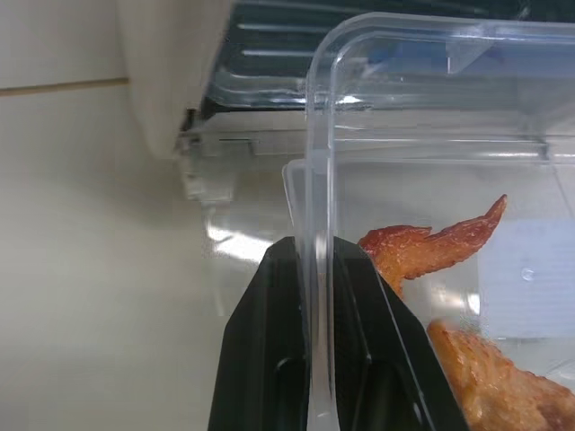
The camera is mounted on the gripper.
Which is farther out, the point at (307, 241) or the point at (490, 377)?
=> the point at (490, 377)
depth from camera for the point at (12, 119)
=> 15.3 cm
What is the distance between the camera and the point at (257, 276)?
=> 7.2 cm
What's the depth of the point at (423, 251) in this frame?
=> 11.6 cm
